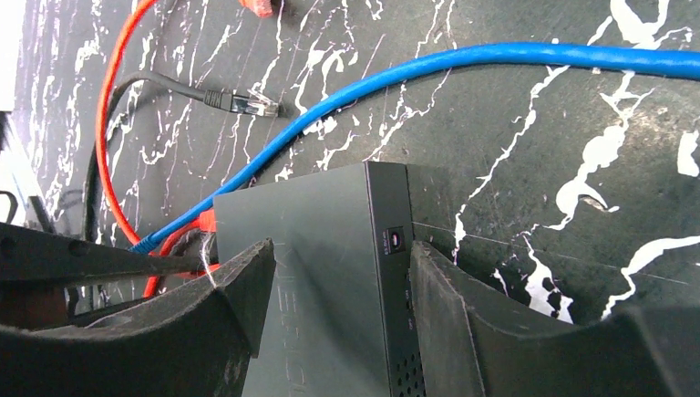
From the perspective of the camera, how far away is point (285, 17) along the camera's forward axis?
199 millimetres

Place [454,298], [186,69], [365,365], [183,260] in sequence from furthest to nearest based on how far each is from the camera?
[186,69] > [183,260] > [365,365] > [454,298]

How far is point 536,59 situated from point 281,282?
0.125 metres

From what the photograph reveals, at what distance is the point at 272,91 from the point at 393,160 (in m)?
0.084

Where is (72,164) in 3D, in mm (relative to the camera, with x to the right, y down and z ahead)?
(-295, -36, 425)

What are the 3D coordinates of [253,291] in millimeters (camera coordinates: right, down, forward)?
(-29, 28, 121)

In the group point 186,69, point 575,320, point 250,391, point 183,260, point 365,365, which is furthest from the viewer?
point 186,69

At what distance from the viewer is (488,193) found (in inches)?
5.30

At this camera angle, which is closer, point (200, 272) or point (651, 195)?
point (651, 195)

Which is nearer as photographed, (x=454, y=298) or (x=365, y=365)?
(x=454, y=298)

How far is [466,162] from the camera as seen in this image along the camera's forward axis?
0.140 meters

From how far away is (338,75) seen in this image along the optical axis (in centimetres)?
17.7

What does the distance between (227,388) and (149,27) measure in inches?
11.42

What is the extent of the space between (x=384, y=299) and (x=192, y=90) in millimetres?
160

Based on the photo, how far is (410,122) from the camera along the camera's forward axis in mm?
154

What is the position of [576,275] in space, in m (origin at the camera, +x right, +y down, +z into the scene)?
(0.069, 0.023, 0.118)

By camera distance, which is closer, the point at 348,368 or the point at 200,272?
the point at 348,368

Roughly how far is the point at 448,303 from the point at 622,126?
73 millimetres

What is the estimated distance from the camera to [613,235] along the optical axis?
111 millimetres

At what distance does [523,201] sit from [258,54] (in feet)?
0.517

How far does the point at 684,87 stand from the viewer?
0.100 metres

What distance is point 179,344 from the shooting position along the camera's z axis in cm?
7.2

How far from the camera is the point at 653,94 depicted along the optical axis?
0.342 ft
